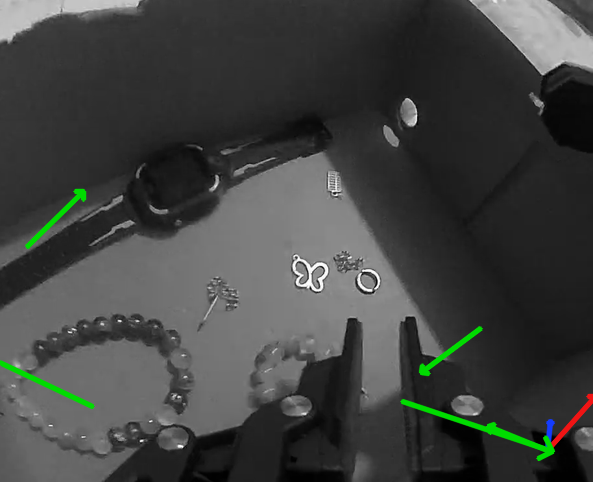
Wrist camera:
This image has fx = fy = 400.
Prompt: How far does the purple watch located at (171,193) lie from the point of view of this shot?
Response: approx. 20.1 cm

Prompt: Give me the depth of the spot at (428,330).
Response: approx. 20.5 cm

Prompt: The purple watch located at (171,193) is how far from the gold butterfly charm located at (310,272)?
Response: approx. 8.4 cm

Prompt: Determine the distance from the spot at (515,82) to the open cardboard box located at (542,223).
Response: approx. 7.5 cm

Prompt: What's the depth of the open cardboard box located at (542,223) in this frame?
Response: approx. 17.6 cm

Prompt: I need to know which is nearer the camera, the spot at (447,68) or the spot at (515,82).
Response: the spot at (515,82)

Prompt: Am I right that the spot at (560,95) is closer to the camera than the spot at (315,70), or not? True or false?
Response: true

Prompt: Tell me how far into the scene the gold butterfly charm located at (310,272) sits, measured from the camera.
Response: approx. 20.8 cm

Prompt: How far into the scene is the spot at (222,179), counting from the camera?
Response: approx. 21.4 cm

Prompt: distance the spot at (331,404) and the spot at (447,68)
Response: approx. 19.5 cm

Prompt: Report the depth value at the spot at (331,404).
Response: approx. 8.2 cm

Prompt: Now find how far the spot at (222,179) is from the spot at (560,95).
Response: approx. 17.2 cm

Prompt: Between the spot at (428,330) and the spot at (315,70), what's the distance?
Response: approx. 16.0 cm

